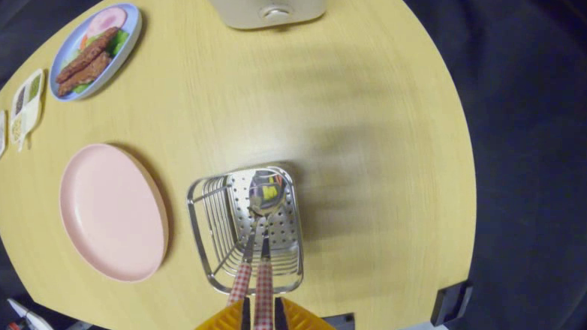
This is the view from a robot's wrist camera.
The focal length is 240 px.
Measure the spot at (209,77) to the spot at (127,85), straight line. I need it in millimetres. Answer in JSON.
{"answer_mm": 126}

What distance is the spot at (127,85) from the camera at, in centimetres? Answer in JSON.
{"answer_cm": 26}

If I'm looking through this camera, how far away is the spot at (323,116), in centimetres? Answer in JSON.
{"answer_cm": 25}

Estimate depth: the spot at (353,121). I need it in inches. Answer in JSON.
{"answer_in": 10}

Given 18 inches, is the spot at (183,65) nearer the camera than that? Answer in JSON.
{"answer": true}

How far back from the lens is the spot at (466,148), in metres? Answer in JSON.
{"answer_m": 0.25}

